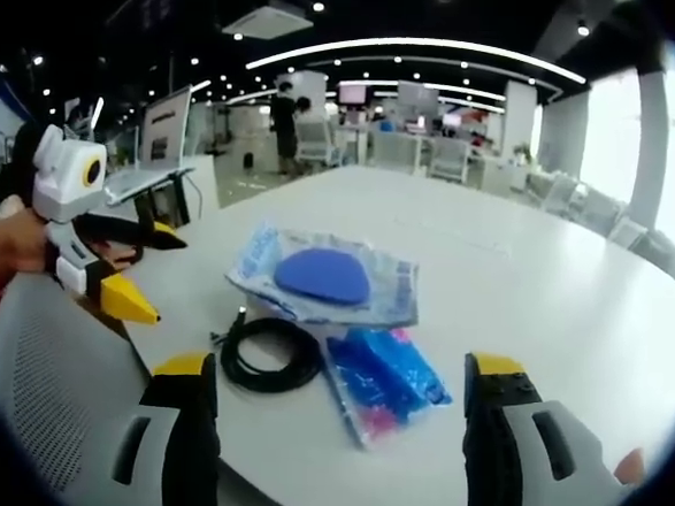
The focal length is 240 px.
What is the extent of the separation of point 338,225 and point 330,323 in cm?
35.4

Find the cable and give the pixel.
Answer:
(269, 353)

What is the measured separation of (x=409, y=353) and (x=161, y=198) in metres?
2.068

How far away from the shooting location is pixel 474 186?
2.718 metres

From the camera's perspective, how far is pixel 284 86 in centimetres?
305.5

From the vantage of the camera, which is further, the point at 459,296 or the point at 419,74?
the point at 419,74

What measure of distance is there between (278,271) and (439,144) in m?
3.102

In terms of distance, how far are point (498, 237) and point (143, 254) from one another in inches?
34.39

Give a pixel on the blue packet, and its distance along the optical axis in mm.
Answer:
(380,378), 211 mm

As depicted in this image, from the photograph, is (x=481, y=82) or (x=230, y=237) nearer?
(x=230, y=237)

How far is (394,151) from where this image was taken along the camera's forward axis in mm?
2296

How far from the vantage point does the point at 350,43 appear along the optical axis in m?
3.163

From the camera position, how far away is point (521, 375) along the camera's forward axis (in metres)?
0.066

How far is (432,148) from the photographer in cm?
277.0

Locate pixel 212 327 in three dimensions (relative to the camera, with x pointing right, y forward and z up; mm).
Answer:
(-167, 285, -99)

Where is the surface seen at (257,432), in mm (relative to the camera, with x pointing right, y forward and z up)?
(-75, 173, -168)

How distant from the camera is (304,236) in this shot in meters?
0.333

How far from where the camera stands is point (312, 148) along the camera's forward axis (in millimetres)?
2901

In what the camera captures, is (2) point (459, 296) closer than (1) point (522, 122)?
Yes
